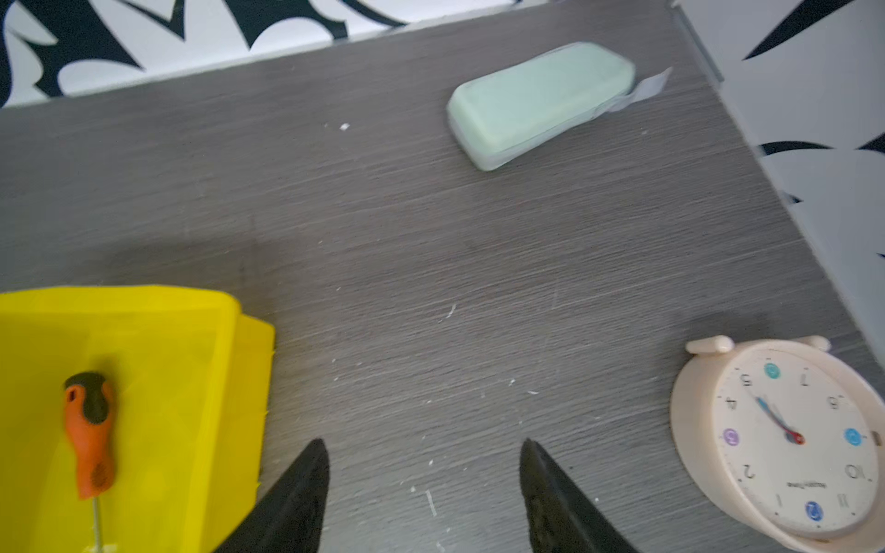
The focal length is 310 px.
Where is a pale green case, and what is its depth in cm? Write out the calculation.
Pixel: (538, 102)
Edge pixels: (455, 137), (626, 58)
Size in pixels = sqrt((626 - 455)^2 + (137 - 58)^2) = 188 px
Real size ≈ 17.3 cm
Depth = focal length * real size / size in pixels = 310 * 17.3 / 188 = 28.5 cm
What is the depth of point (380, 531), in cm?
22.3
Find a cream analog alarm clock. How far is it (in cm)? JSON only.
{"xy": [785, 440], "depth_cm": 20.4}
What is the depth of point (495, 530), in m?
0.22
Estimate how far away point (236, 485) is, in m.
0.20
